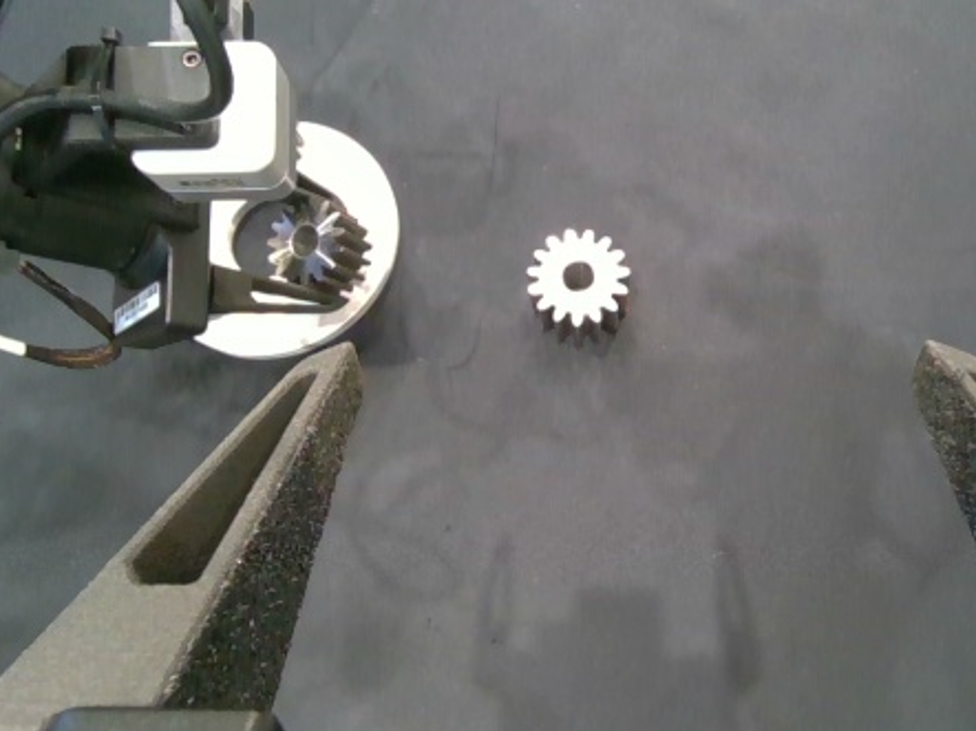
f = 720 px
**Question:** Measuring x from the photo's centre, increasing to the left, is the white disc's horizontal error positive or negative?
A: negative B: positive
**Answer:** B

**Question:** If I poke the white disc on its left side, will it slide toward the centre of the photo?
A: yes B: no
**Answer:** A

